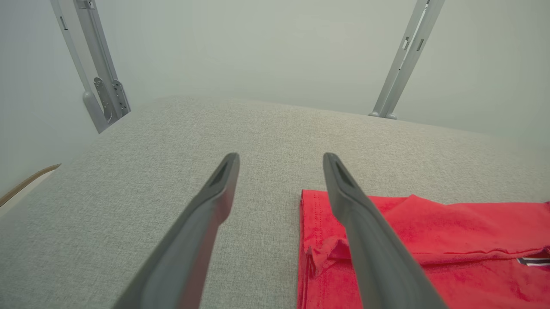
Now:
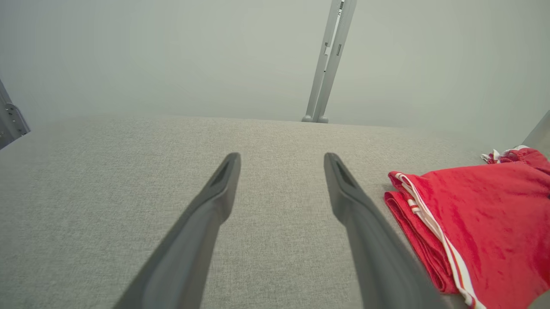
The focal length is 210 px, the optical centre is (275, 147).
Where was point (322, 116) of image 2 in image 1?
[390, 114]
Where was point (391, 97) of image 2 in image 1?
[473, 100]
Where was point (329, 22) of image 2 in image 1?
[413, 15]
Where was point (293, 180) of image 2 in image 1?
[380, 171]
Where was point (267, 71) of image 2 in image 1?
[340, 64]
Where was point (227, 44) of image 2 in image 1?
[305, 36]
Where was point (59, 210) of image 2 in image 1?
[186, 168]
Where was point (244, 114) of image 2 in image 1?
[310, 105]
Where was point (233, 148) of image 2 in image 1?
[319, 135]
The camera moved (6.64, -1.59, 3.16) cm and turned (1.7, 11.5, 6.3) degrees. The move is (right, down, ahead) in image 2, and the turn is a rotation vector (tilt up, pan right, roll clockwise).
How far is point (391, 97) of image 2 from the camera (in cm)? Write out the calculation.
In image 1: (473, 100)
Lens distortion: too large to triangulate
Depth by eye ≈ 80.3 cm
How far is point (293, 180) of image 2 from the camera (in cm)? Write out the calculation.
In image 1: (380, 171)
Lens distortion: small
With the camera's turn undone = (380, 171) rotated by (-1.7, -11.5, -6.3) degrees = (334, 167)
Disparity in x = 334 − 293 = 41 px
Pixels from centre = 334 − 275 = 59 px
Depth = (focal length × move right − pixels from centre × move ahead) ÷ disparity = (210 × 6.64 − 59 × 3.16) ÷ 41 = (1394.4 − 186.44) ÷ 41 = 1207.96 ÷ 41 = 29.5 cm
